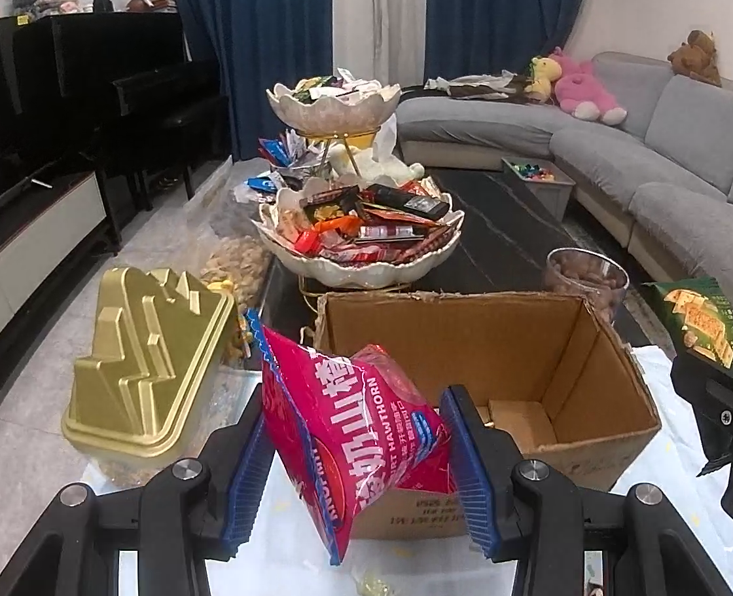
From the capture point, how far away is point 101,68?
1.357m

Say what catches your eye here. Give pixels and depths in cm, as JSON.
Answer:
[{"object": "gold-lidded candy tub", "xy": [148, 364], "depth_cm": 27.9}, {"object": "pink hawthorn snack bag", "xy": [357, 436], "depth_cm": 7.8}, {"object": "open cardboard box", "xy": [495, 318], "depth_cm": 32.5}]

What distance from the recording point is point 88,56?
1.228 meters

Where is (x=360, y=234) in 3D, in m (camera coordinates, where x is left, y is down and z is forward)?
(0.007, -0.077, 0.483)

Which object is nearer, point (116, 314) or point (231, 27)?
point (116, 314)

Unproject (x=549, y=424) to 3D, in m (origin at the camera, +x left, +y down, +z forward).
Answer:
(-0.189, 0.131, 0.372)

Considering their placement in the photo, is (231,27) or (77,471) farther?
(231,27)

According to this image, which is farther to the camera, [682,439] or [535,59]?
[535,59]

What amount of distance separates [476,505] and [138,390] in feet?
0.885

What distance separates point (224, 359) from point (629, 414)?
0.355 meters

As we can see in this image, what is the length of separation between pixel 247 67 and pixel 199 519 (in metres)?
2.617

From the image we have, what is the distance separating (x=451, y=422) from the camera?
0.097 meters

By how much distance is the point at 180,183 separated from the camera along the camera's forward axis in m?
2.146

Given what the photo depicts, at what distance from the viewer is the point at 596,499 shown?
66 mm

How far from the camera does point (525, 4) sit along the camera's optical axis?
1935mm

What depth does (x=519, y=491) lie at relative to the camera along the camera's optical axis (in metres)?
0.069

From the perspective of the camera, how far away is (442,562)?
0.274 meters

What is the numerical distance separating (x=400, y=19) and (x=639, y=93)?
148.7 centimetres
